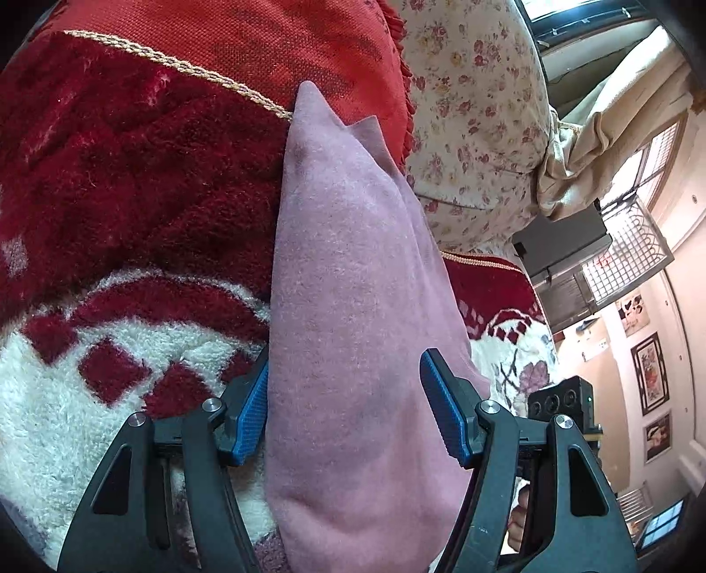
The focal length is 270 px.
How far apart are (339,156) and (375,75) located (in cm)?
11.2

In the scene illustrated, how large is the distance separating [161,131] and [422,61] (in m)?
0.386

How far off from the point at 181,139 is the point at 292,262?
0.234ft

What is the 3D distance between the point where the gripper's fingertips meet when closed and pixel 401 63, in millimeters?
270

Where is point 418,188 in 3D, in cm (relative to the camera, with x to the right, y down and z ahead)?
(10.4, -14.9, 37.9)

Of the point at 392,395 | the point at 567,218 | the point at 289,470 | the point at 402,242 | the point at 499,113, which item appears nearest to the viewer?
the point at 289,470

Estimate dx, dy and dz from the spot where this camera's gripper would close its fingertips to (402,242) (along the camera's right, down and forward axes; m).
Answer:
(0.028, -0.058, 0.007)

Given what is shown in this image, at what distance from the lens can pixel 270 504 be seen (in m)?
0.077

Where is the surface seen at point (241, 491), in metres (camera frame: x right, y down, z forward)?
(-0.040, 0.075, 0.074)

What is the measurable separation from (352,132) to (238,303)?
127 mm

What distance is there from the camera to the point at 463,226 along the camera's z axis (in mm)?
512

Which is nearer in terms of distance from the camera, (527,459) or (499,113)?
(527,459)

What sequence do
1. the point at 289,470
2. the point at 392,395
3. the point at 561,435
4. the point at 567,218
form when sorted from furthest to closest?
the point at 567,218, the point at 392,395, the point at 289,470, the point at 561,435

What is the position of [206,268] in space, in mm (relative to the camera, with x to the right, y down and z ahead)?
(-59, -8, 101)

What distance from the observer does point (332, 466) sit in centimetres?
8.5

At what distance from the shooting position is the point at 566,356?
2974 mm

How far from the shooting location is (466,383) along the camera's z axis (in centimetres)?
9.4

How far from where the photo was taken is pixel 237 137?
0.101 m

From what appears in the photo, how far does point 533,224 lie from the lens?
2.734 ft

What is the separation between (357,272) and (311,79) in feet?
0.414

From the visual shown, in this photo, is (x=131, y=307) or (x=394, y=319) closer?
(x=131, y=307)

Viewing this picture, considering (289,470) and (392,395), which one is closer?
(289,470)

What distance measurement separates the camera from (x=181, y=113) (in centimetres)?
7.9

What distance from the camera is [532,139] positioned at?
1.536 ft

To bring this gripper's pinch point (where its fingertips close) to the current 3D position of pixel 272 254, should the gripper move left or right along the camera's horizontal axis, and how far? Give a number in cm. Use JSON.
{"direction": "left", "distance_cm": 3.4}

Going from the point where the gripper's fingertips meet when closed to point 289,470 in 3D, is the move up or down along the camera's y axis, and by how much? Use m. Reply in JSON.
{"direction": "down", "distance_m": 0.031}

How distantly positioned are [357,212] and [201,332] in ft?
0.265
